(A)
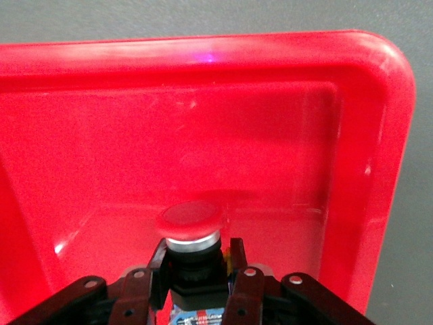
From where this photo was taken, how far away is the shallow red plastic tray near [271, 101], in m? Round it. 0.15
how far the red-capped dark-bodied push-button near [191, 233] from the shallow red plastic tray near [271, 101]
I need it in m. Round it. 0.09
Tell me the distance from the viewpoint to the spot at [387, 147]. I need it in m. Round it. 0.13
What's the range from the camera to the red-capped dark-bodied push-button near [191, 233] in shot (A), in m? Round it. 0.13
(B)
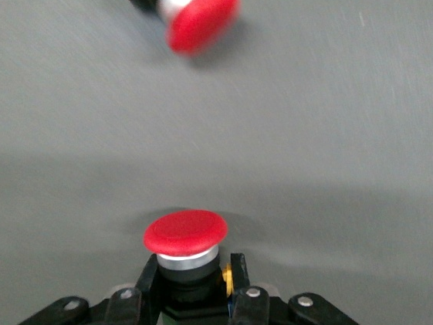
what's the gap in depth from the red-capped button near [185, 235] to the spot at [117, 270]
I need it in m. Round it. 0.03
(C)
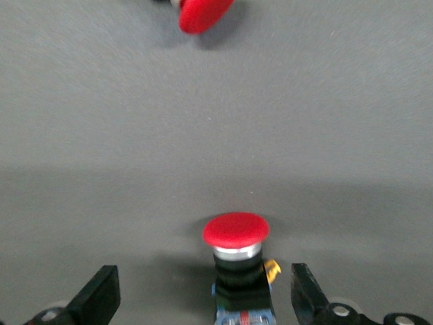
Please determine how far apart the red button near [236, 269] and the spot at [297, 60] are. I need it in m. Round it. 0.13
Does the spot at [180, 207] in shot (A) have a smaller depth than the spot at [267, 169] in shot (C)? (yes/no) Yes
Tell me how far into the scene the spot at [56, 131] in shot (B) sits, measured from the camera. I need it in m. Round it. 0.15
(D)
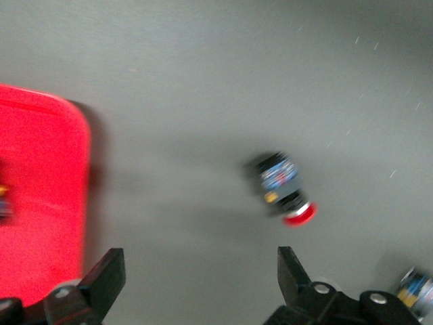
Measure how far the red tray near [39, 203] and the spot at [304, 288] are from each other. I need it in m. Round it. 0.29
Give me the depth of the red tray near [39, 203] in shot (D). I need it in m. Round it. 0.29
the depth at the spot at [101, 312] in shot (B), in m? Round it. 0.11
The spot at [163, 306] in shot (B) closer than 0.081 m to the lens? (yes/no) No
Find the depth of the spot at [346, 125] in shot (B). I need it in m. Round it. 0.15
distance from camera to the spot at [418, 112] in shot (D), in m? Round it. 0.29
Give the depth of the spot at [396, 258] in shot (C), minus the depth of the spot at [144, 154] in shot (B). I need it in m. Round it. 0.03
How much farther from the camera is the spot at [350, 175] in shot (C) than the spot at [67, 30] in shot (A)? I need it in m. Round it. 0.04
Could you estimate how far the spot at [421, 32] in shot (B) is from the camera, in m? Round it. 0.15
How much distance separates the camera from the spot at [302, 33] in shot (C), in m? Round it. 0.17
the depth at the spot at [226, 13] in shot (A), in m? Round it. 0.14
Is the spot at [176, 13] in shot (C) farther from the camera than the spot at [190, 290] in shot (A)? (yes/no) Yes
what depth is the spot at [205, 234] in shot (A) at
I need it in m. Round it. 0.13
